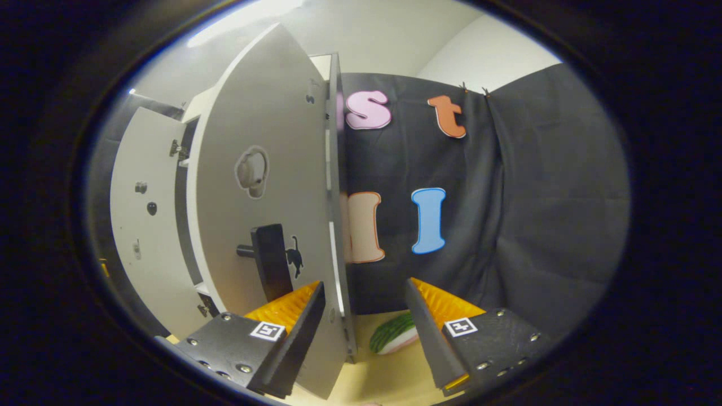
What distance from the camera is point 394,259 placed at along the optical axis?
747mm

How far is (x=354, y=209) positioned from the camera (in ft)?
2.324

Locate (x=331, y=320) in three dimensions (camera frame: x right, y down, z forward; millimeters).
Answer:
(-59, 250, 284)

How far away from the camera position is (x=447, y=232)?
2.502 feet

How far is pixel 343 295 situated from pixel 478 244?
0.767m

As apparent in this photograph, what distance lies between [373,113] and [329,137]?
49.9cm

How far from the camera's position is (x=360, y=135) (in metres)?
0.696

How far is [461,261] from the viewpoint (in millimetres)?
768

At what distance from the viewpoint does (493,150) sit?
2.406ft

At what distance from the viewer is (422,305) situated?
0.087m

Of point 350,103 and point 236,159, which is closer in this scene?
point 236,159

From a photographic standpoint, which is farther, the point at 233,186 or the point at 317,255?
the point at 317,255

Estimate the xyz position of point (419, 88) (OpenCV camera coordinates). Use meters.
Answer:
(0.301, -0.705, 0.717)

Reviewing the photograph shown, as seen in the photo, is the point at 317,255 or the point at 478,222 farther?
the point at 478,222

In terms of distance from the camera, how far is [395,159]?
0.715 m

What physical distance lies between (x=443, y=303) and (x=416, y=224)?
0.687 m

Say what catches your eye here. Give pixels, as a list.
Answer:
- black handle (267, 259)

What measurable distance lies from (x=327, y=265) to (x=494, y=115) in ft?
3.928
